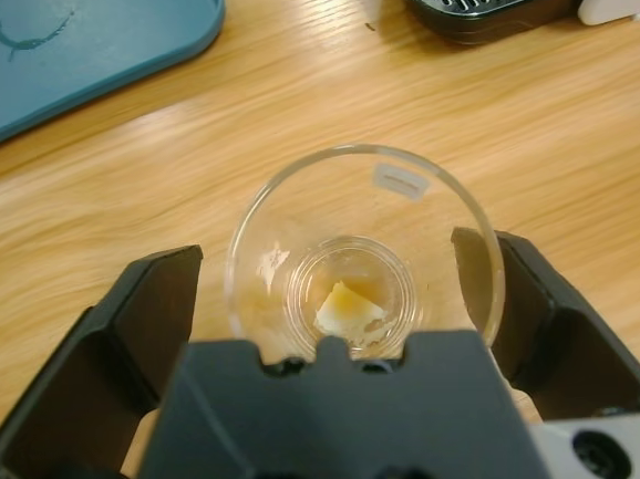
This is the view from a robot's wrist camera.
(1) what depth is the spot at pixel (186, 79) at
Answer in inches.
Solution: Around 7.9 inches
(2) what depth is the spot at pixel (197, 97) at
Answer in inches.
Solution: Around 7.8 inches
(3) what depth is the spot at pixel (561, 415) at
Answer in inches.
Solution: Around 2.8 inches
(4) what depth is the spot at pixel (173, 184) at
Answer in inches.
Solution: Around 7.2 inches
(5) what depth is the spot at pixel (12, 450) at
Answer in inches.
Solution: Around 1.9 inches
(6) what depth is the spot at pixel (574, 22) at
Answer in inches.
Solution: Around 7.9 inches
